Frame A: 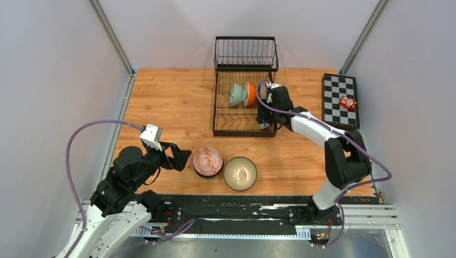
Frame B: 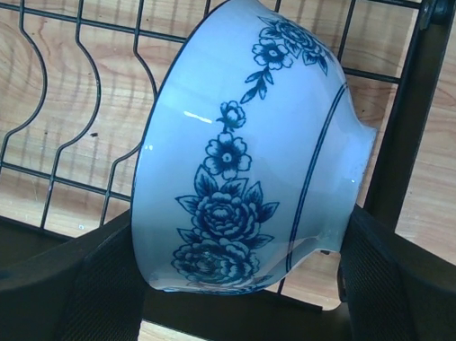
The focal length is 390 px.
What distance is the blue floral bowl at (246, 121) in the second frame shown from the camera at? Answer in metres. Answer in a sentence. It's about 0.094 m away.
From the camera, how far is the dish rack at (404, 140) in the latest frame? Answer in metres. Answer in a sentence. It's about 0.159 m away.
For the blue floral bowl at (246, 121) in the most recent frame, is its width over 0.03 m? yes
